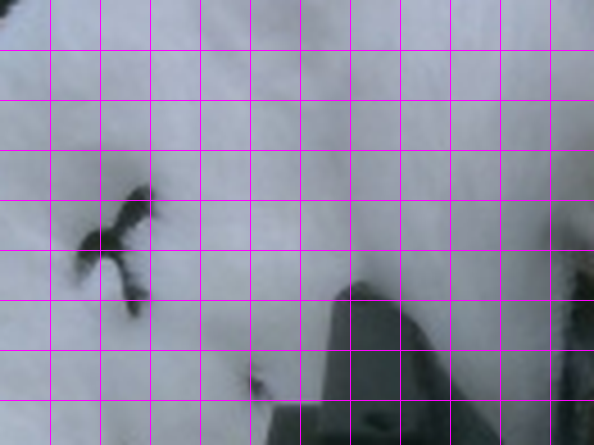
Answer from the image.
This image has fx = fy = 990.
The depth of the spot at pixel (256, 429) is 124 mm.
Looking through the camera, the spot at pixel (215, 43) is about 118 mm away.
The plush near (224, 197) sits 121 mm from the camera.
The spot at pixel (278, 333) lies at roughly 117 mm from the camera.
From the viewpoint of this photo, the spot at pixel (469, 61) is 91 mm away.
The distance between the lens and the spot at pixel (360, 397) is 80 mm.
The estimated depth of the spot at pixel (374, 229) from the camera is 98 mm.
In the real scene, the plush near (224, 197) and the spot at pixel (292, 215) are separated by 12 mm, point to point.
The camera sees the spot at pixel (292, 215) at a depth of 112 mm.
